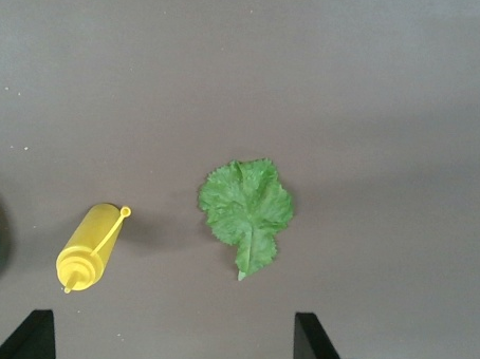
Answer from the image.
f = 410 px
Query: If every pixel's x is replaced by the image width minus x, which side of the yellow squeeze bottle @ (84, 256) does the crinkled green lettuce leaf land on, left or right?
Result: Left.
Query: Placing a thin print of this photo face up on a lightbox and looking down, which side would the yellow squeeze bottle @ (84, 256) appear on: right or left?
Result: Left.
Query: Camera's-eye view: which sideways move, left or right, would risk hitting the crinkled green lettuce leaf?
Result: Right.
